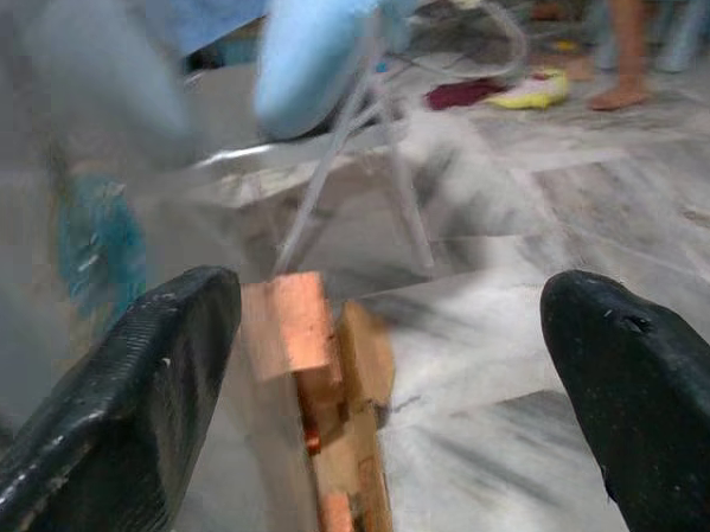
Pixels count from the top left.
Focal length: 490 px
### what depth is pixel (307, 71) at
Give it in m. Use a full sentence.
Pixel (307, 71) appears at a camera distance of 0.694 m.

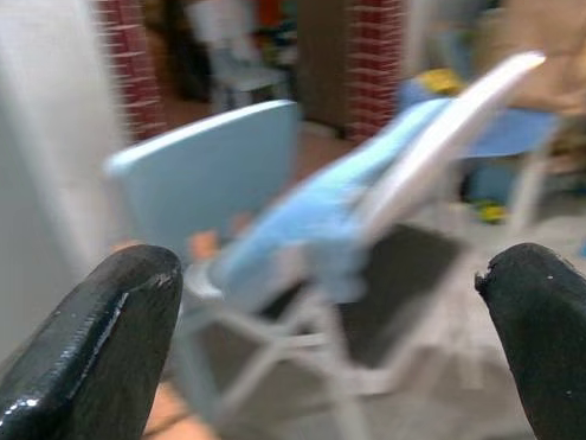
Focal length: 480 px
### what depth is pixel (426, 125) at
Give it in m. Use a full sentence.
Pixel (426, 125) appears at a camera distance of 0.664 m.

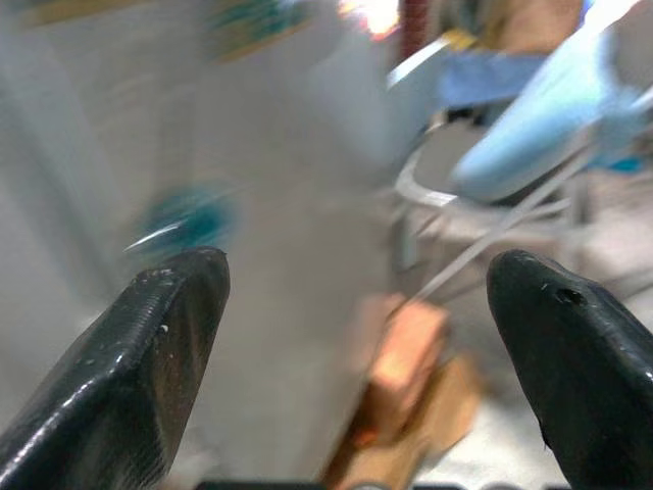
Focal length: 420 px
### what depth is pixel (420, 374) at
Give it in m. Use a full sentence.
Pixel (420, 374) appears at a camera distance of 0.824 m.

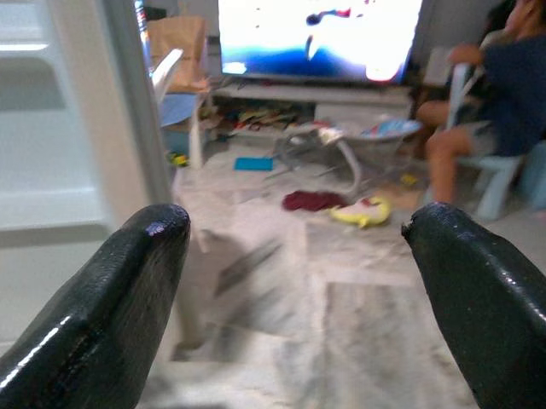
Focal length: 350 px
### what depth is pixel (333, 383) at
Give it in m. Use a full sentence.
Pixel (333, 383) appears at a camera distance of 0.902 m.

